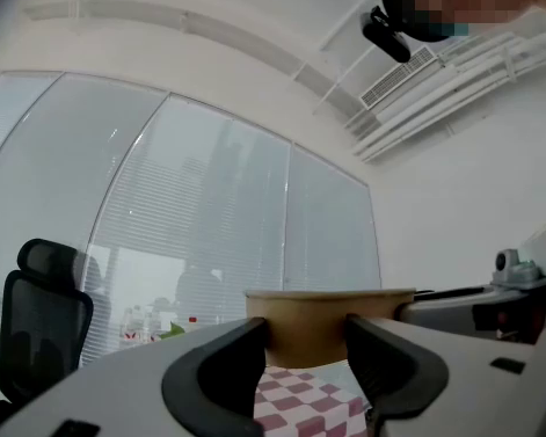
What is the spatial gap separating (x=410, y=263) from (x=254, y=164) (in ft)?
5.81

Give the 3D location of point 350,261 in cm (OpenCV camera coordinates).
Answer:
(66.7, 37.0, 138.0)

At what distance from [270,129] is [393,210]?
161.5cm

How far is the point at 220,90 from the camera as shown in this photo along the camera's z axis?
4.531ft

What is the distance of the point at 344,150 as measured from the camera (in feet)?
6.43

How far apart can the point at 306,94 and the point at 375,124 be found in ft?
3.36

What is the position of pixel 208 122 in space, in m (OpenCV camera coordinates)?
(-0.496, -0.713, 1.233)

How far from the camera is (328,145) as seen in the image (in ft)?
5.96

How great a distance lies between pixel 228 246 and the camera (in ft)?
3.31

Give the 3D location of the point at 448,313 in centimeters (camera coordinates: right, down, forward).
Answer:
(10.7, 5.9, 6.6)

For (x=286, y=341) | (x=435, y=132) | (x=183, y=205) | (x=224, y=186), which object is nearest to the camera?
(x=286, y=341)

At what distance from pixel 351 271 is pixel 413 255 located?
0.78 m

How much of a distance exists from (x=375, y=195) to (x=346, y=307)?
2237 millimetres

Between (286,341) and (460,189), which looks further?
(460,189)

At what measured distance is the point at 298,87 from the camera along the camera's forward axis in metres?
1.98

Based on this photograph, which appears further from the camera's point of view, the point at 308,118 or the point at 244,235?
the point at 308,118

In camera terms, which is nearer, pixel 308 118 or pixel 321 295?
pixel 321 295

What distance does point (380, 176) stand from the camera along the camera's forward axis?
6.792ft

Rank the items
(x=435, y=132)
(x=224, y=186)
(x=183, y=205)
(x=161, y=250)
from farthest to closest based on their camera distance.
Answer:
(x=435, y=132), (x=224, y=186), (x=183, y=205), (x=161, y=250)

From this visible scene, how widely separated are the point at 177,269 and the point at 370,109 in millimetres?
2237

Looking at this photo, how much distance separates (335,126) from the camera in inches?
81.09

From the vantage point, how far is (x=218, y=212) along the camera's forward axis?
3.451 feet

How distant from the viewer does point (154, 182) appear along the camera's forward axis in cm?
94.2
